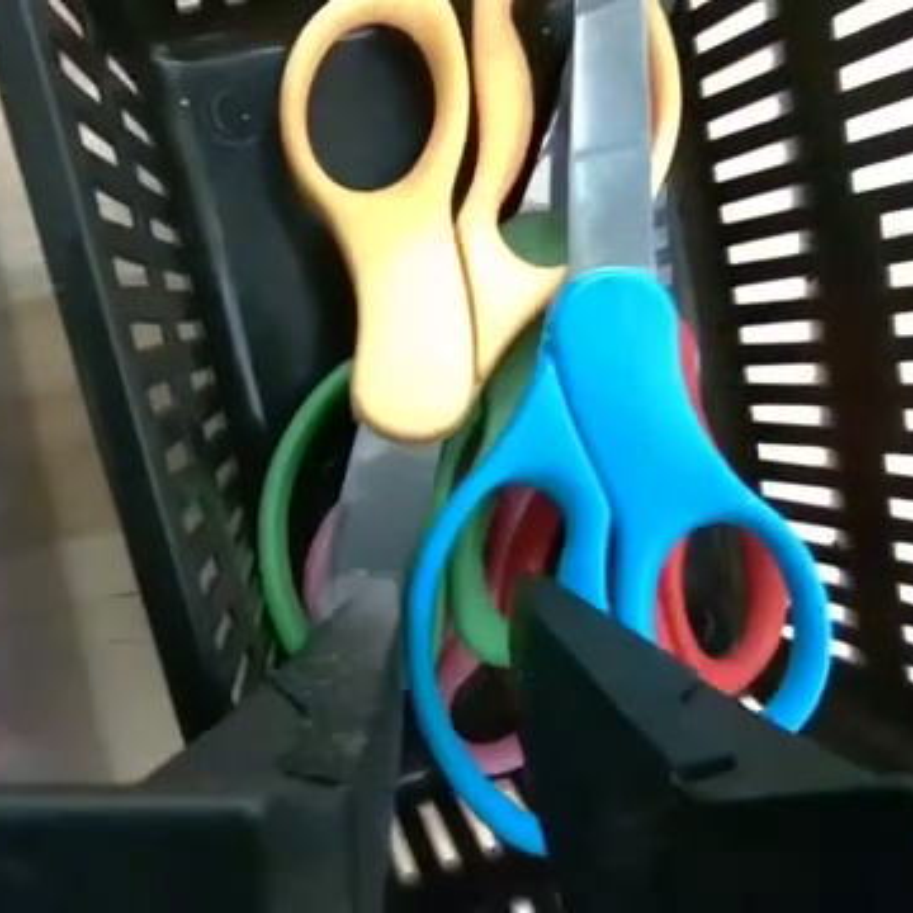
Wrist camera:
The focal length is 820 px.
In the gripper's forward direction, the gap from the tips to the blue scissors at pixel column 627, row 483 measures 0.6 cm.
